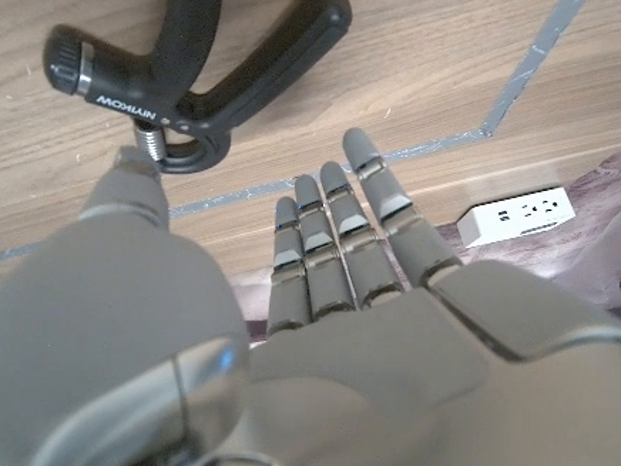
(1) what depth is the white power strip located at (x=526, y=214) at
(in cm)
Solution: Around 46.6 centimetres
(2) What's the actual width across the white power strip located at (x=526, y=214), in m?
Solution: Around 0.054 metres
